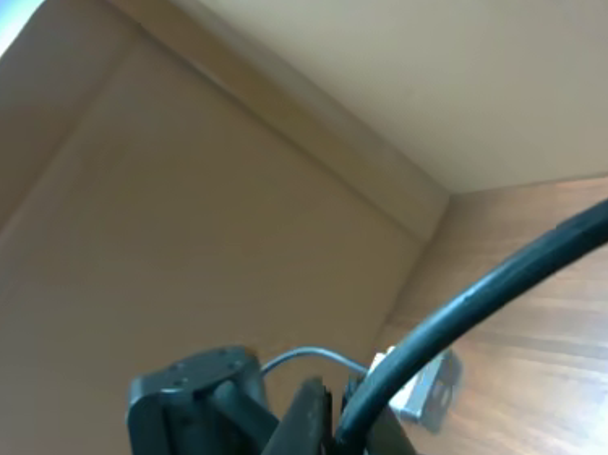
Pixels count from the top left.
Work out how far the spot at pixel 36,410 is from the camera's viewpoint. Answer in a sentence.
The camera's distance to the spot at pixel 36,410 comes out to 32.2 inches.
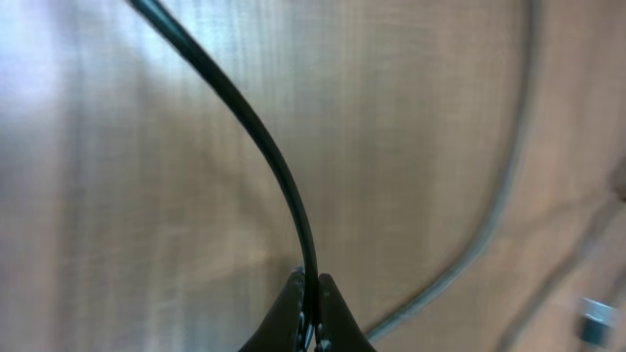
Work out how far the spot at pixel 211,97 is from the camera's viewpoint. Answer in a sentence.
The camera's distance to the spot at pixel 211,97 comes out to 3.8 inches.
